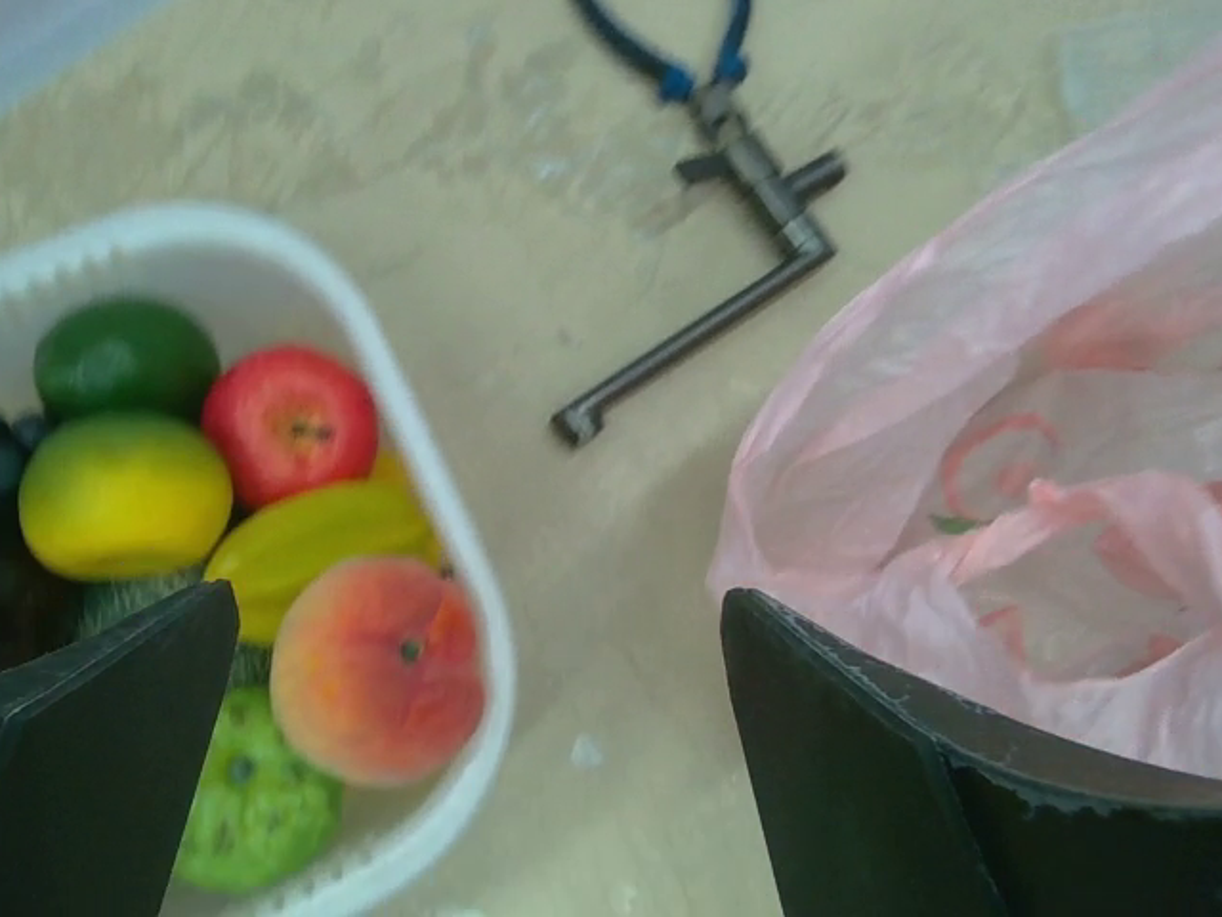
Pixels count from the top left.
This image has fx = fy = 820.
(1) In the photo, is the smooth peach right or left of the bag located at (1087, 310)?
Solution: Left
(2) Which way along the image's horizontal axis does the bag located at (1087, 310) need to go to meet the red fruit located at (289, 409)? Reply with left or right.
Solution: Left
(3) Is the smooth peach too wide for the fingers, given they open to 4.1 cm? Yes or no?
Solution: Yes
(4) To land on the red fruit located at (289, 409), should the smooth peach move up or down on screen?
Solution: Up
